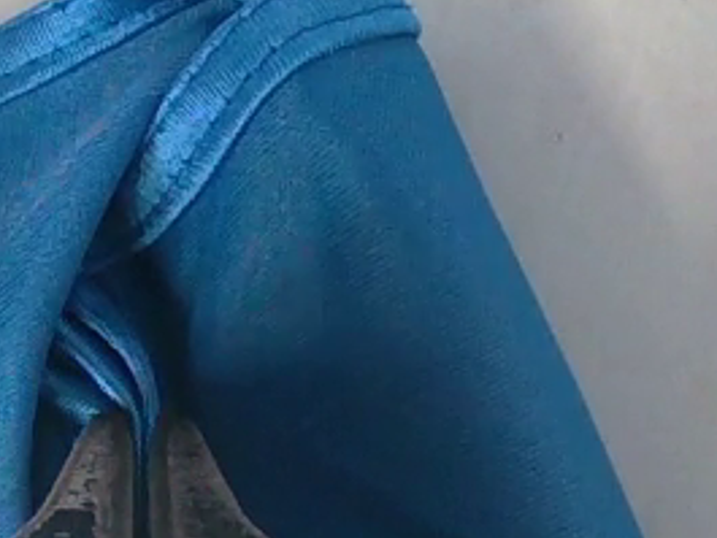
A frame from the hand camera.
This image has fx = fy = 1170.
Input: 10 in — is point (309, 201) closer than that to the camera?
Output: yes
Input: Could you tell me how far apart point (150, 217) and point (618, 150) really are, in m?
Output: 0.052 m
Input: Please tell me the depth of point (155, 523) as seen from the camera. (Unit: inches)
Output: 4.2 in
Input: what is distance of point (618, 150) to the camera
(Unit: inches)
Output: 5.2 in
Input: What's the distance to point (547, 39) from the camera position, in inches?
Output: 5.4 in
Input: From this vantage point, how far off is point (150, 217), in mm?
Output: 133 mm
